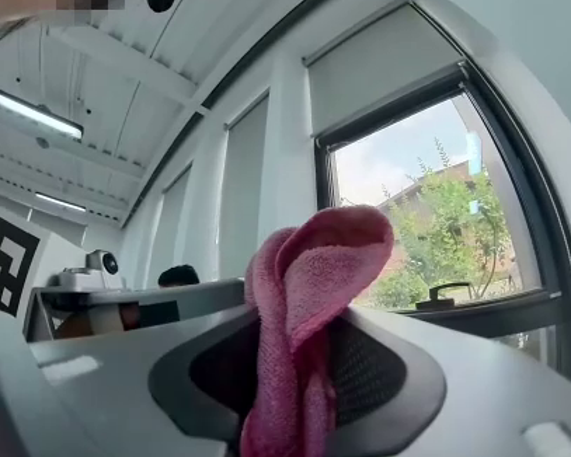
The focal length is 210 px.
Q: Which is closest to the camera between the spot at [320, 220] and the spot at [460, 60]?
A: the spot at [320, 220]
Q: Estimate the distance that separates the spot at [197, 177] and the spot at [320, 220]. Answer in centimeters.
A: 160 cm
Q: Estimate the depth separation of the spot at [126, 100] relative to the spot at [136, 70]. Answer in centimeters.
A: 44 cm
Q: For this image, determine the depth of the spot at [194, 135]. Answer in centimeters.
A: 196 cm
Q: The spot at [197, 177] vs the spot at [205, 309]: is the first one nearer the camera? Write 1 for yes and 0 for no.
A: 0
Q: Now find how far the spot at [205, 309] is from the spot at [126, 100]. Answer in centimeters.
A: 264 cm
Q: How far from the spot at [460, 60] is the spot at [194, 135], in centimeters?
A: 219 cm
